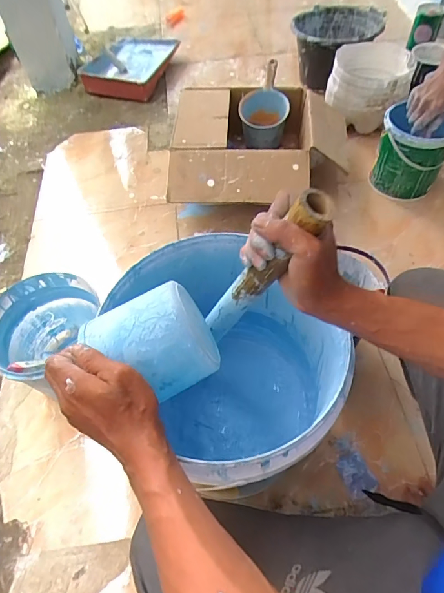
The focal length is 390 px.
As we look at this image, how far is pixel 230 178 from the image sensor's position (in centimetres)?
97.2

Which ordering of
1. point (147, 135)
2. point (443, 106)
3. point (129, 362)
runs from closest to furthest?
1. point (129, 362)
2. point (443, 106)
3. point (147, 135)

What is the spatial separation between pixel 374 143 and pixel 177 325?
1.10 metres

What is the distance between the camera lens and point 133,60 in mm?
1587

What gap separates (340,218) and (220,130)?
1.332 feet

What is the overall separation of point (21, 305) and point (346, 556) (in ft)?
2.21

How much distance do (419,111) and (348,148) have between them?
0.848ft

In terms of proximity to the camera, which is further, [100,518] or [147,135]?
[147,135]

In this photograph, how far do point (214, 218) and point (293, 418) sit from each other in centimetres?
60.1

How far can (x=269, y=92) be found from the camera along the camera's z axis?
3.712 feet

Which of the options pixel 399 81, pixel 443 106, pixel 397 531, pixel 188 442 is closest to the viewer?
pixel 397 531

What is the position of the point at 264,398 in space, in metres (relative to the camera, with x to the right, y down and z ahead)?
(0.075, 0.179, 0.686)

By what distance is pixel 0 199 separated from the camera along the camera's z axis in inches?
46.64

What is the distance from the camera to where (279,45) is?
168.7cm

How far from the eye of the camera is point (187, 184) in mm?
981

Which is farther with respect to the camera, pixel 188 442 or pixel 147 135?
pixel 147 135

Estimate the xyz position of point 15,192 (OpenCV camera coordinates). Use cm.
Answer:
(-63.2, -31.6, 119.6)

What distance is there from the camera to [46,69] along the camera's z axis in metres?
1.46

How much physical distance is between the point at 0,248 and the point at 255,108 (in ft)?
2.67

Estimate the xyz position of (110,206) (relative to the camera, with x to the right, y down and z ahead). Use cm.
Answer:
(-31.9, -25.8, 112.2)

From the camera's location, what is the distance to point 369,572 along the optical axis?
0.41 metres

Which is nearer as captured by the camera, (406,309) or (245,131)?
(406,309)

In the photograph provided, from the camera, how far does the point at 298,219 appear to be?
34.8cm
